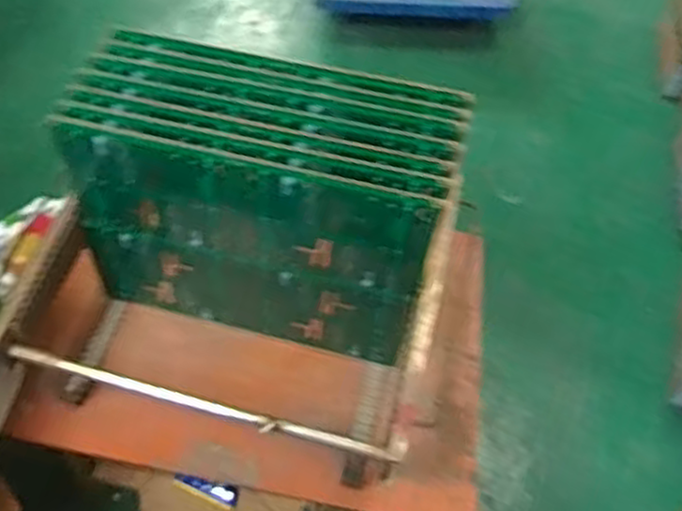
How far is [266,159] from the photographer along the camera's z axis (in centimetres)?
80.1

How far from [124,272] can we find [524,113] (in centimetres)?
134.0

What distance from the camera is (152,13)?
232.1cm

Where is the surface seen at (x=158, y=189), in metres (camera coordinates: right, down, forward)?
(-0.222, -0.080, 0.859)

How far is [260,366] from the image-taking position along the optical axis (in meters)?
1.08

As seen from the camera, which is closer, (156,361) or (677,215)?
(156,361)

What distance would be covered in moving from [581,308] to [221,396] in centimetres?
97.4

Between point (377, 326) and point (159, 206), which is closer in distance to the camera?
point (159, 206)

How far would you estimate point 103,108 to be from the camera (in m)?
0.83

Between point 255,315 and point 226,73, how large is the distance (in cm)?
35.2

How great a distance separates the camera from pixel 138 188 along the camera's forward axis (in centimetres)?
85.3

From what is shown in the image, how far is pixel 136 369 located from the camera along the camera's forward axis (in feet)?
3.54

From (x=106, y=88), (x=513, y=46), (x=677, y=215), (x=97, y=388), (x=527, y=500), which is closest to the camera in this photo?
(x=106, y=88)

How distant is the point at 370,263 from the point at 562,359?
950 millimetres

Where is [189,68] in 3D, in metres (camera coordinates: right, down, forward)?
(-0.193, -0.237, 0.891)

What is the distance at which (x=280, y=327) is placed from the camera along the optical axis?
106.3cm

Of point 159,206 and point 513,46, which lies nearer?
point 159,206

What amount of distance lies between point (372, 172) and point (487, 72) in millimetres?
1527

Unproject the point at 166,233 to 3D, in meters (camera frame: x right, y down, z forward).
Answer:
(-0.228, -0.029, 0.929)

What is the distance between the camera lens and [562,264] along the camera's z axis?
1.77m

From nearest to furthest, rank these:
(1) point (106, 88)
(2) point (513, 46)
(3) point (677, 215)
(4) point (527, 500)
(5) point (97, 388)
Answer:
1. (1) point (106, 88)
2. (5) point (97, 388)
3. (4) point (527, 500)
4. (3) point (677, 215)
5. (2) point (513, 46)

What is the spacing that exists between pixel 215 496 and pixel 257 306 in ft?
1.38

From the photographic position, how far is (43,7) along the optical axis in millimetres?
2216
